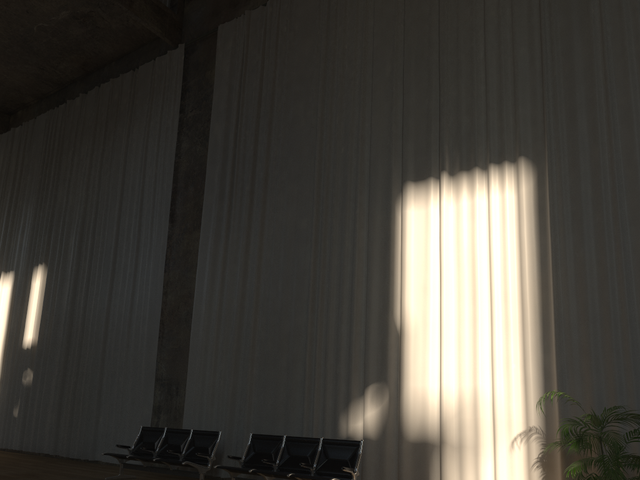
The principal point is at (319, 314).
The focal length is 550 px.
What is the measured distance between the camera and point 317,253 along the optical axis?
8603 millimetres

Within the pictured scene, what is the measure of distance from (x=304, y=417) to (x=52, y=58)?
1120 centimetres

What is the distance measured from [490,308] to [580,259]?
1170 mm

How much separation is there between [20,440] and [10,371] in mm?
1742

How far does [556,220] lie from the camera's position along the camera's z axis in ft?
21.8

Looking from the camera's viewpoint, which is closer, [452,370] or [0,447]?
[452,370]

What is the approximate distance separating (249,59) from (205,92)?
1321 mm

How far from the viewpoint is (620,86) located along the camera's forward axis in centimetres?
649

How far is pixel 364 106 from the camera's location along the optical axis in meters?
8.58

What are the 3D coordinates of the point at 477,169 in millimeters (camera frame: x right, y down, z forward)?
(2097, -1930, 7299)

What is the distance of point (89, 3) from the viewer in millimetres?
11436

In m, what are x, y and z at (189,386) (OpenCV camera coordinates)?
(-2.30, 1.27, 9.64)

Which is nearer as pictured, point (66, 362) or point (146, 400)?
point (146, 400)

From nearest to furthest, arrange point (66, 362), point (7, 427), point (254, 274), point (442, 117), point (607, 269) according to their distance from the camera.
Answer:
point (607, 269) → point (442, 117) → point (254, 274) → point (66, 362) → point (7, 427)

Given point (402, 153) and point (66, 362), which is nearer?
point (402, 153)

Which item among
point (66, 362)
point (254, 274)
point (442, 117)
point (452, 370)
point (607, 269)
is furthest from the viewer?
point (66, 362)

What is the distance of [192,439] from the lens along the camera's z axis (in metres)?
8.33

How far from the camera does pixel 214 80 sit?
10.8 meters

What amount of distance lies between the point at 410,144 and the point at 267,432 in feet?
15.8

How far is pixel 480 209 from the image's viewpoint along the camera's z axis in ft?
23.6

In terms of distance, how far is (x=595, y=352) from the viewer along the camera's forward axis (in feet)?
20.1

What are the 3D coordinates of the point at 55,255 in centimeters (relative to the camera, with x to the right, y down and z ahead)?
(-622, -137, 1295)

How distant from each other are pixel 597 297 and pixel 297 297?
4.24 metres
